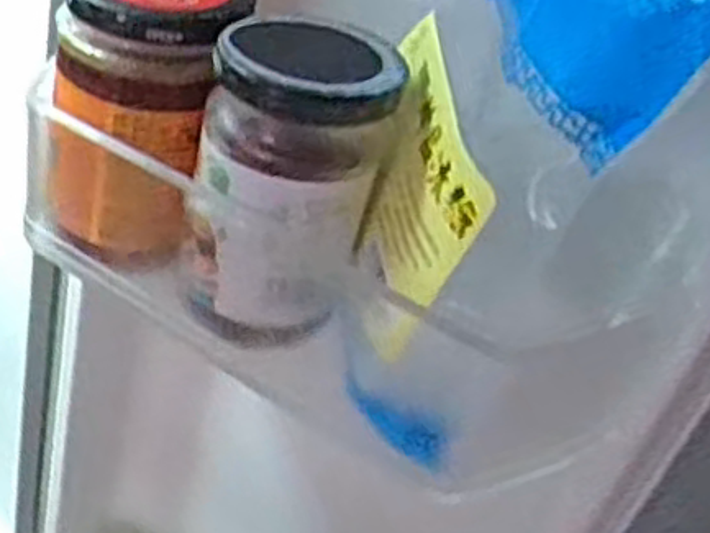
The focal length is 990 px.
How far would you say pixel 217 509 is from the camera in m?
0.591

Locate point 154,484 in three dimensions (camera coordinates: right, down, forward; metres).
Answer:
(-0.125, 0.137, 0.603)

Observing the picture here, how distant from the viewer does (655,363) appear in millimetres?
359

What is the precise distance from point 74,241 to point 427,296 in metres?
0.138

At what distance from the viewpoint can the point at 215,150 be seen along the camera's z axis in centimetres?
31.4

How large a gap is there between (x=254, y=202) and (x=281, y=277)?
0.095ft

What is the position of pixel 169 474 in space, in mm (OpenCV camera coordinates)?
(-114, 128, 594)

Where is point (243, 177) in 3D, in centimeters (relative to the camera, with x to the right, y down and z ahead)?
(-3.6, -2.8, 31.1)

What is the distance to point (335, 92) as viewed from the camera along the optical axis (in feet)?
0.960

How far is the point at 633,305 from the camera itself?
0.355m

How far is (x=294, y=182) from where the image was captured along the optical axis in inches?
12.17

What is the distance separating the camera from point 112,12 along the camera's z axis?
0.312 metres

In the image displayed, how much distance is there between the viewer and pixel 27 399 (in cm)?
66.2

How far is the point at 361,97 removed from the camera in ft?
0.977
